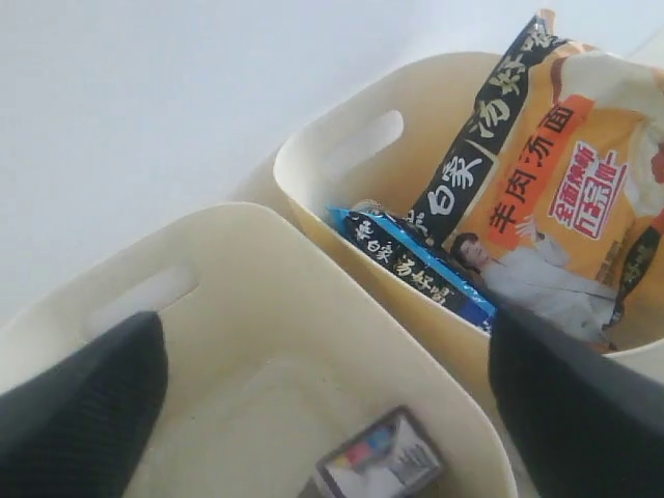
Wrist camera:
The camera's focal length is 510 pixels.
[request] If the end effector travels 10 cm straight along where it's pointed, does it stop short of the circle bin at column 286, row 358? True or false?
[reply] true
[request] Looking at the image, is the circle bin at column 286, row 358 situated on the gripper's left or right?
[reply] left
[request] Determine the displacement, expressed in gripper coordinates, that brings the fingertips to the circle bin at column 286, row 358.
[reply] 3.3 cm left / 15.0 cm down / 21.5 cm forward
